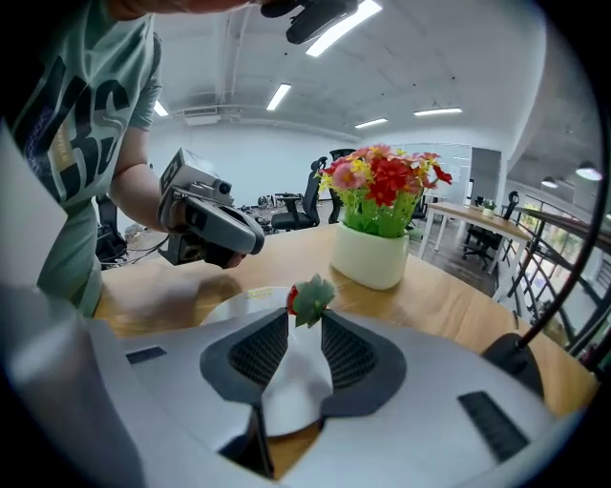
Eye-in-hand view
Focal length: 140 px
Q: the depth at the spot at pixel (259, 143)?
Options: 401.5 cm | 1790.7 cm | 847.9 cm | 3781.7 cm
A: 401.5 cm
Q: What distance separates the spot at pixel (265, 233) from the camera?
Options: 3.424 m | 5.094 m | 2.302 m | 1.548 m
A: 2.302 m
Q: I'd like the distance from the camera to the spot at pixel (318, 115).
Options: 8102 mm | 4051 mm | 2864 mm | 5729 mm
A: 4051 mm
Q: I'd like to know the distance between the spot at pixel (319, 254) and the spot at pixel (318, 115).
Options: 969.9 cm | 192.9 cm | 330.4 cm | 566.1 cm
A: 566.1 cm
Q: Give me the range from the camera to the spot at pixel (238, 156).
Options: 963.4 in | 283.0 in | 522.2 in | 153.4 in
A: 153.4 in
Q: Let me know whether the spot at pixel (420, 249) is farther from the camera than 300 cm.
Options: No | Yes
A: No
